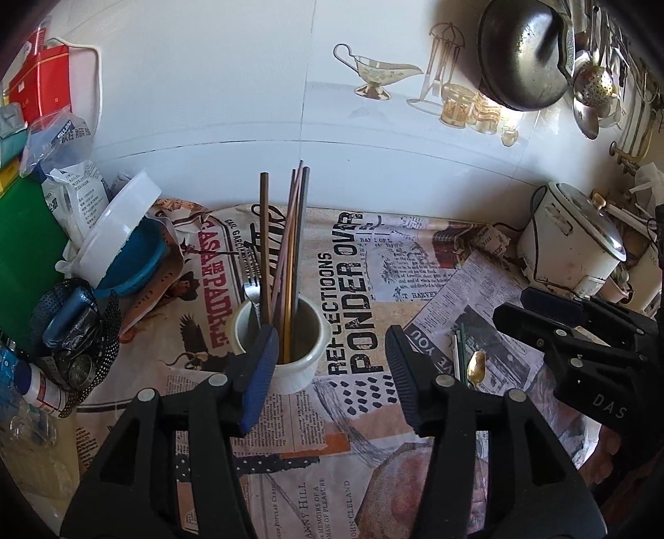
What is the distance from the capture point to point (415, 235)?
1.630 feet

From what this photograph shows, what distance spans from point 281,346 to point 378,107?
1.148ft

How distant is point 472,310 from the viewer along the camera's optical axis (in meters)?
0.384

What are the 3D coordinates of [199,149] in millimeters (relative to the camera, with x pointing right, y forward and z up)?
(-209, 330, 185)

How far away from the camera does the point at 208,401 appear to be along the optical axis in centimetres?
6.4

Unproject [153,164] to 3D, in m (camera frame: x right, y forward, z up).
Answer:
(-0.302, 0.326, 0.173)

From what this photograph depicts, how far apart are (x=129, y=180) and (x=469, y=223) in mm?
609

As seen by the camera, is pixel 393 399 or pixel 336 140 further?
pixel 336 140

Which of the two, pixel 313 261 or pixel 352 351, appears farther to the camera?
pixel 313 261

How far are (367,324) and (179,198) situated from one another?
15.01 inches

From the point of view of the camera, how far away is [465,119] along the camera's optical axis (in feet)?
1.105

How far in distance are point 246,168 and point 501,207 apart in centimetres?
53.7

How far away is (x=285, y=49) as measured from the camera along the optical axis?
0.244 m

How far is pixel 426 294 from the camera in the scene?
1.312 ft

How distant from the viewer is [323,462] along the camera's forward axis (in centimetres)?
21.5

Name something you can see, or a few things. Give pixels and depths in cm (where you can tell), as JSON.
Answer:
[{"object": "gold spoon", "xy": [476, 367], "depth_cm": 30.3}, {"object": "white rice cooker", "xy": [577, 245]}, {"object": "white-lidded blue tub", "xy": [125, 232], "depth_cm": 22.8}, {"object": "white ceramic cup", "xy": [293, 367], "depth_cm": 20.3}, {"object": "fork", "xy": [252, 290], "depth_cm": 23.9}, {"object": "dark wok", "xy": [523, 54]}]

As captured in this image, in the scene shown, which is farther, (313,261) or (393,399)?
(313,261)

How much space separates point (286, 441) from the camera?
22.7 cm
